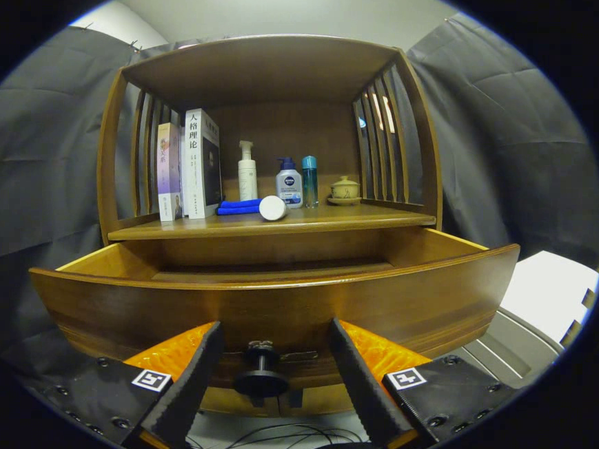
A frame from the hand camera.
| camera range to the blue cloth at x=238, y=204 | 19 in |
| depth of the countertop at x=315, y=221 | 13 in |
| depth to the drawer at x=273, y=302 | 5 in |
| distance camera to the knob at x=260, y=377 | 4 in |
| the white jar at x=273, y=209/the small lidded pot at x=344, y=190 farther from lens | the small lidded pot |
